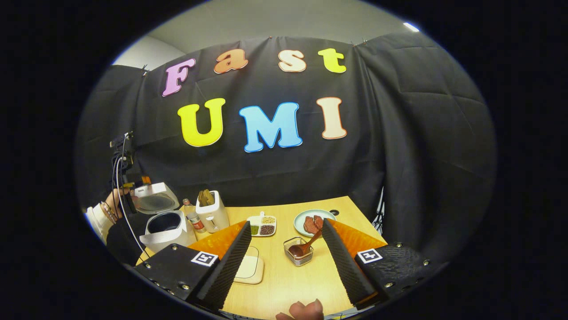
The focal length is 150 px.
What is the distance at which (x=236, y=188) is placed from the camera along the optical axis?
873 millimetres

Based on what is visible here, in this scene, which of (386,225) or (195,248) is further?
(386,225)

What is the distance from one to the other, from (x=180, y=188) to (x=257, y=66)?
1.05 m

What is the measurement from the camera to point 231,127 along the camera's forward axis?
2.544ft

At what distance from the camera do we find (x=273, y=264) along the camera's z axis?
404 millimetres

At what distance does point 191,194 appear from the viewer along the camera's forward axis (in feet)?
2.73

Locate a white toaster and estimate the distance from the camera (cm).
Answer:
(212,212), 54.7 cm

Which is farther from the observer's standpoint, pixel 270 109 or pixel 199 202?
pixel 270 109

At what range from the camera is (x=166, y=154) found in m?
0.72

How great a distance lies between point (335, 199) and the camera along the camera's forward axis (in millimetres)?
806

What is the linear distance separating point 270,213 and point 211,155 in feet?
1.73

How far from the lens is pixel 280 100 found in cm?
77.0

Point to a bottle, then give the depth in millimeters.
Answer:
[194, 218], 533 millimeters

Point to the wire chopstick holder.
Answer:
(298, 255)

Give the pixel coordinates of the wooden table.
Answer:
(284, 284)

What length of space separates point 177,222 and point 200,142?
54.1cm

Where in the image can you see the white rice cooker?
(163,231)

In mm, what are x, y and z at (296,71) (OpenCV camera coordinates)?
(73, -652, 727)

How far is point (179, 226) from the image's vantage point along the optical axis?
41.2 cm

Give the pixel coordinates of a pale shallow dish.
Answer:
(249, 269)

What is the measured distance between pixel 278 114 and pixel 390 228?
1131mm

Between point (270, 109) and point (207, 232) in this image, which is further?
point (270, 109)

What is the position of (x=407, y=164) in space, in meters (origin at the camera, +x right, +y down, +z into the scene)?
(0.709, 0.014, 0.602)
